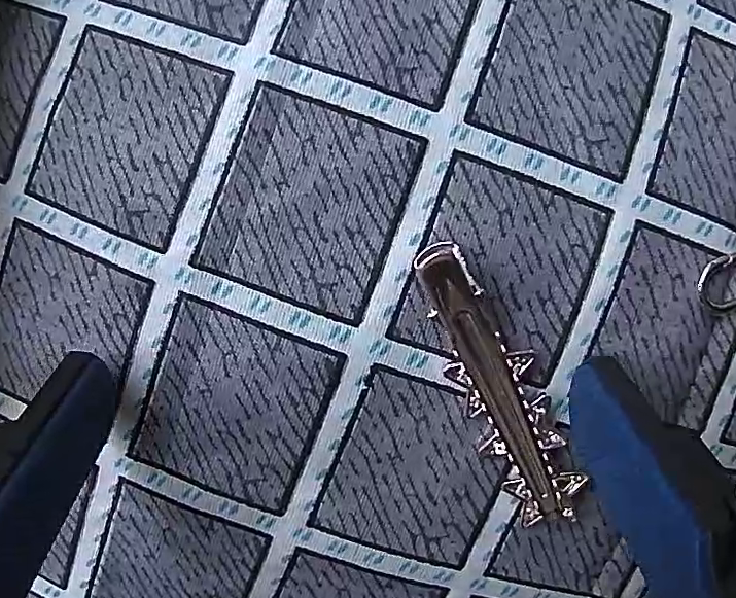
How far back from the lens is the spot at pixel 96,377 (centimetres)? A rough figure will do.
Roughly 11cm from the viewpoint.
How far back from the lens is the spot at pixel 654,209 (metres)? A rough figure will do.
Estimated at 0.12m.
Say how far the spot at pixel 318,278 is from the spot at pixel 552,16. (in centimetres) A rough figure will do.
Approximately 7cm.
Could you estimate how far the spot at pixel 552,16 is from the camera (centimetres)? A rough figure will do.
The depth is 11cm.
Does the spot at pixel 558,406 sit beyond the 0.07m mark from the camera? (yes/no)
yes
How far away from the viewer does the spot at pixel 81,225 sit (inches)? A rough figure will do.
Roughly 5in.
